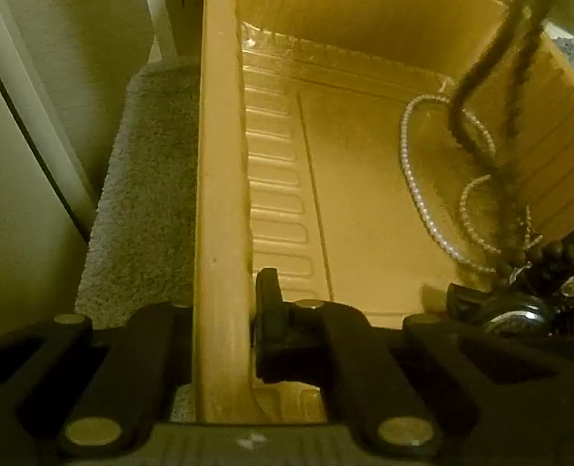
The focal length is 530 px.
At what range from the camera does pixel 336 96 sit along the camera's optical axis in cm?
27.1

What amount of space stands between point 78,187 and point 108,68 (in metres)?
0.153

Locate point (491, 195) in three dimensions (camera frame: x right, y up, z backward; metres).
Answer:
(0.110, 0.017, -0.271)

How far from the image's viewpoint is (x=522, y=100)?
10.99 inches

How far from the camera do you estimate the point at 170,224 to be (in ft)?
0.916

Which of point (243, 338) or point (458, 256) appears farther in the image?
point (458, 256)

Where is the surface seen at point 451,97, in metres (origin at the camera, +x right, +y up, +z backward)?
(0.102, 0.081, -0.310)

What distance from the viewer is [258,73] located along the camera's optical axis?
10.09 inches

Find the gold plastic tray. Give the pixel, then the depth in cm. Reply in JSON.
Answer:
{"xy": [221, 140], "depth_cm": 14.1}

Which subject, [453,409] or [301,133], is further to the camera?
[301,133]

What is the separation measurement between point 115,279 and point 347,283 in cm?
12.4

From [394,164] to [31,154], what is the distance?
0.377 meters

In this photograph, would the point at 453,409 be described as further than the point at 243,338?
No

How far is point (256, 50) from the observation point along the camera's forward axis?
267mm

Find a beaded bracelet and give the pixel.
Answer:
[568, 258]

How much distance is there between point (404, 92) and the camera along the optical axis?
296mm

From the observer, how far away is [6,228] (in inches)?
17.14

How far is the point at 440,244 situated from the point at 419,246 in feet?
0.039

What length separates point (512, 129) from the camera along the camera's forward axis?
0.281 m

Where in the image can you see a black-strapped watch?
[550, 326]

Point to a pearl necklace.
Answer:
(412, 184)
